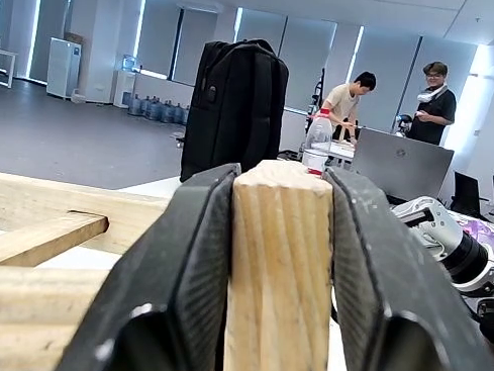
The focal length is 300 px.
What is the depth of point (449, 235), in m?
0.382
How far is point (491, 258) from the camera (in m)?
0.394
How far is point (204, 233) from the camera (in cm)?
6.4
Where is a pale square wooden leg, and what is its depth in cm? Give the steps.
Position in the image: (280, 275)
Opposite edges: (230, 271), (329, 276)
Size in the image = √((329 - 230)² + (276 - 271)²) = 99 px
True size ≈ 2.7 cm
Depth = focal length × true size / size in the image = 300 × 2.7 / 99 = 8.2 cm
